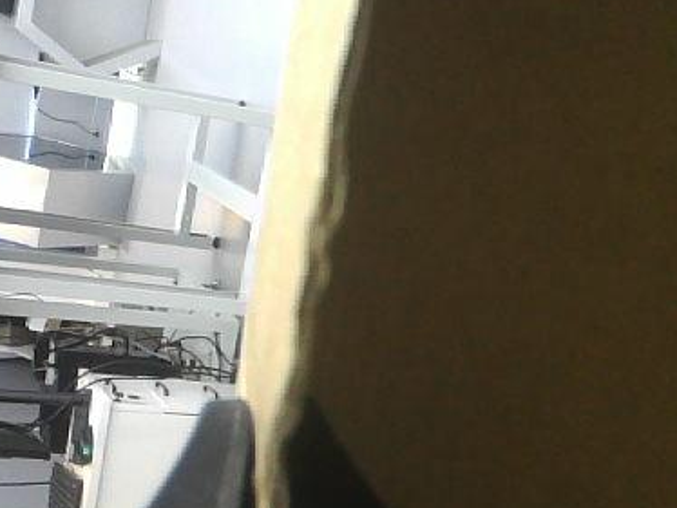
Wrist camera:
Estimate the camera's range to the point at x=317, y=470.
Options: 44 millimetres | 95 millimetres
95 millimetres
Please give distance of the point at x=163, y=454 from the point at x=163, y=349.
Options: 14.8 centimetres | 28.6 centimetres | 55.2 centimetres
55.2 centimetres
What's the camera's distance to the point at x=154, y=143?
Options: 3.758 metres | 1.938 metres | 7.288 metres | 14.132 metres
3.758 metres
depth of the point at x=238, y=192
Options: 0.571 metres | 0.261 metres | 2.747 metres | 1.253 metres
2.747 metres
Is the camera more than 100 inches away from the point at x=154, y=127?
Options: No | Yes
Yes
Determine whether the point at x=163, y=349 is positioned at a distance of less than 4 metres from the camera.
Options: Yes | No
Yes
